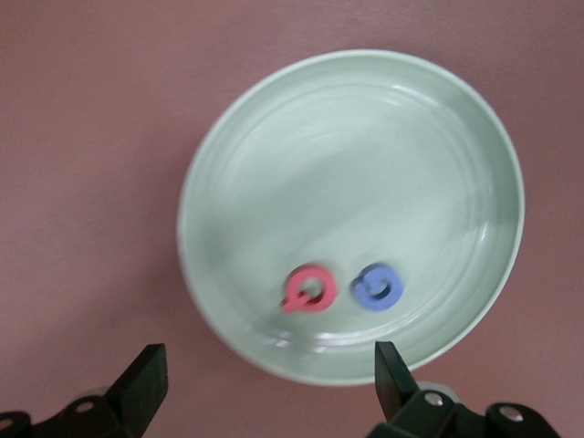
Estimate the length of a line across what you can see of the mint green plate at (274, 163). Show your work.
Actual size ≈ 19.6 cm
Opposite edges: (182, 270), (518, 164)
Apparent size = √((518 − 182)² + (270 − 164)²) = 352 px
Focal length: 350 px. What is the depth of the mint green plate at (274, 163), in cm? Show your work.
Distance = focal length × actual size / apparent size = 350 × 19.6 / 352 = 19.5 cm
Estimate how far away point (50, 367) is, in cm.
23.8
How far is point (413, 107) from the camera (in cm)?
20.1
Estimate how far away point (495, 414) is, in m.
0.10
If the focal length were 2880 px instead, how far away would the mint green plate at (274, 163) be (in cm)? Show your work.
Distance = focal length × actual size / apparent size = 2880 × 19.6 / 352 = 160.4 cm
